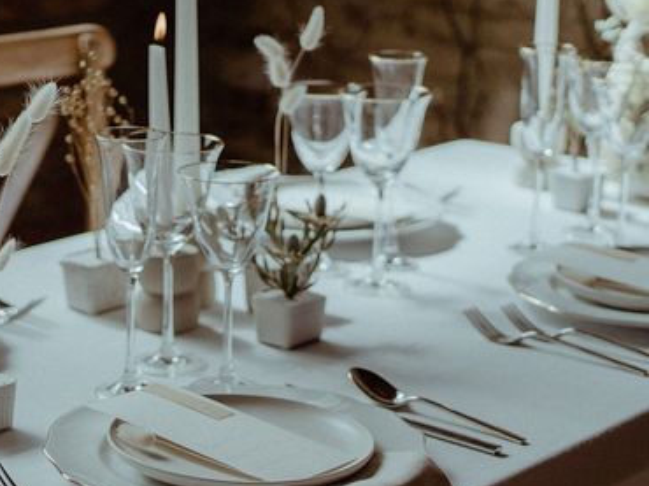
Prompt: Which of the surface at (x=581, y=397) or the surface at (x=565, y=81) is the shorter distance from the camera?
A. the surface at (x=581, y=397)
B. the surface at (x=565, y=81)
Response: A

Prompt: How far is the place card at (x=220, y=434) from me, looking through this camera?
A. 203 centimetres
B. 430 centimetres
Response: A

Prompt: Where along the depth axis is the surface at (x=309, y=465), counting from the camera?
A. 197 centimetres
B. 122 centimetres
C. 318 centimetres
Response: A

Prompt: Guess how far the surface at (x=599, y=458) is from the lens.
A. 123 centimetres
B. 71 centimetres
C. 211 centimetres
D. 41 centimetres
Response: C

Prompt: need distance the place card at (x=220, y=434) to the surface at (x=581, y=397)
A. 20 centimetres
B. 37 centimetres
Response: B

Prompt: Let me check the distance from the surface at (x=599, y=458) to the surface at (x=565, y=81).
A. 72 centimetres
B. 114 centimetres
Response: A

